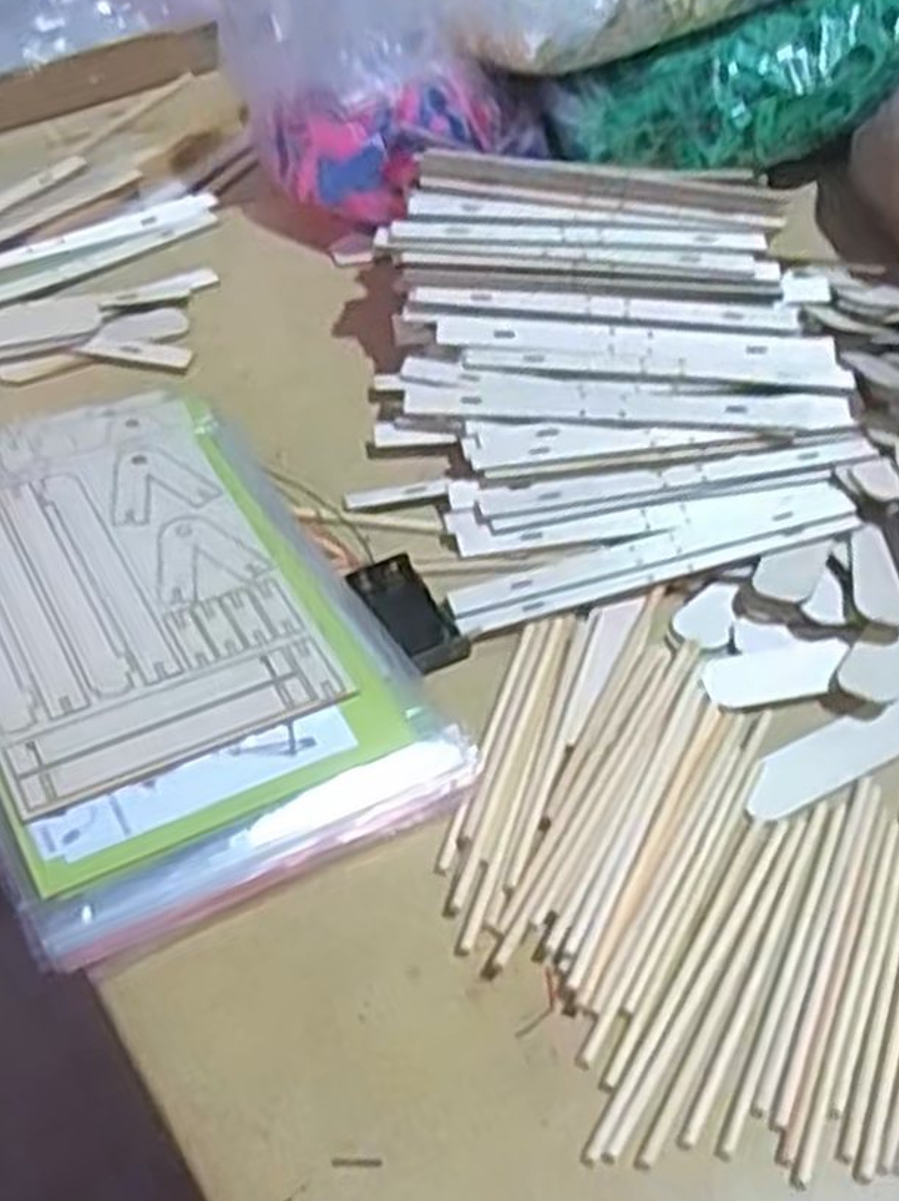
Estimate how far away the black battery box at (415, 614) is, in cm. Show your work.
Edge pixels: (369, 562), (449, 666)
True span ~ 5.7 cm
Span in the image = sqrt((449 - 369)**2 + (666 - 562)**2) = 131 px
Focal length ~ 1120 px
Distance = focal length * true span / span in the image = 1120 * 5.7 / 131 = 48.7 cm
